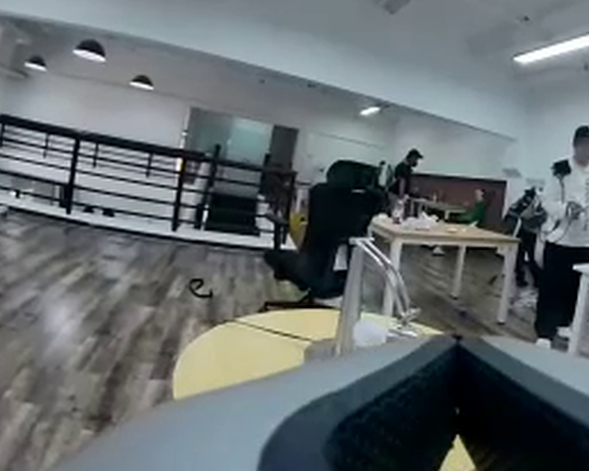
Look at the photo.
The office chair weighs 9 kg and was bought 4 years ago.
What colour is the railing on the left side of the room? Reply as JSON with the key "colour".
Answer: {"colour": "black"}
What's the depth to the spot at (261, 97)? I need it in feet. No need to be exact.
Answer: 19
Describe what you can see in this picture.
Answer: A tilted view of a large open room with a wood-look floor, a black railing, an office chair, a table with items on it and several people in the background.
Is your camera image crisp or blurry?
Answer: Somewhat blurry
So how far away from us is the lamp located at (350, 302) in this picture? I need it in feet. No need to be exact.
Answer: 2
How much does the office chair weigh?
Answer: 9 kg
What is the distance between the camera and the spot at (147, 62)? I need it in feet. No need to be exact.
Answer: 19
